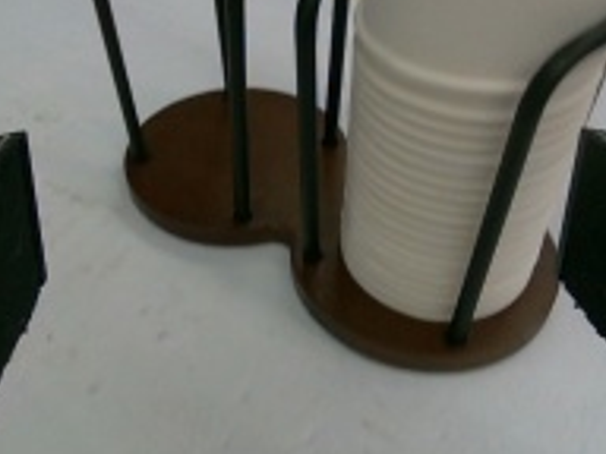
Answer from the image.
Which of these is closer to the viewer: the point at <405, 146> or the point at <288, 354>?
the point at <405, 146>
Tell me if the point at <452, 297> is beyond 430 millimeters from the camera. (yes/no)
no
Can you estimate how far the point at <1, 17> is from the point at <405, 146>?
353 millimeters
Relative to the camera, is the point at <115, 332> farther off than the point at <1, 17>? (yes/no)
no
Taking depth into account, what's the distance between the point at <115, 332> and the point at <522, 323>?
154 millimeters
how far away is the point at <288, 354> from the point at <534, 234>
98 millimeters
